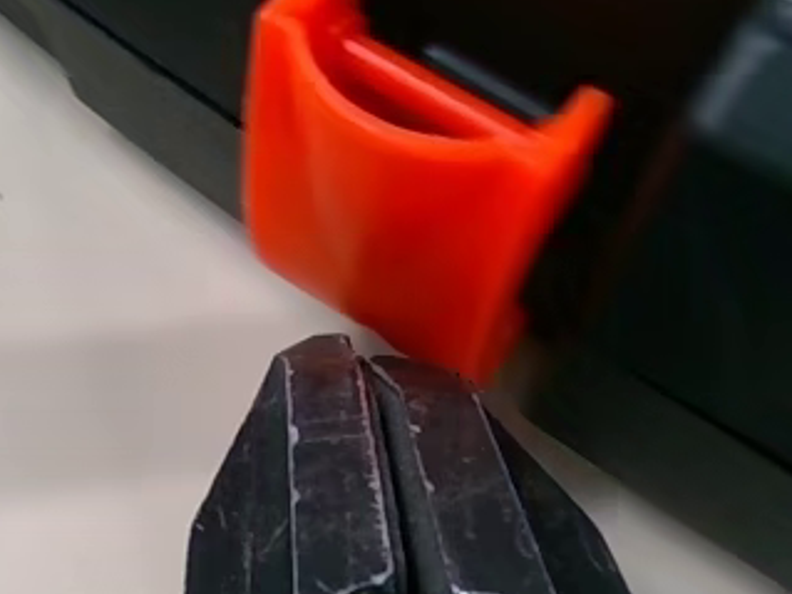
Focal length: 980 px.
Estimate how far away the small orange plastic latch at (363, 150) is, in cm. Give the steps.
True span ≈ 2.8 cm
Edges: (247, 90), (542, 242)
Span in the image = √((542 − 247)² + (242 − 90)²) = 332 px
Depth = focal length × true span / span in the image = 980 × 2.8 / 332 = 8.3 cm
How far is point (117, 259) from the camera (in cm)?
13.7
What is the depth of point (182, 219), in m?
0.139
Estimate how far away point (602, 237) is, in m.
0.086
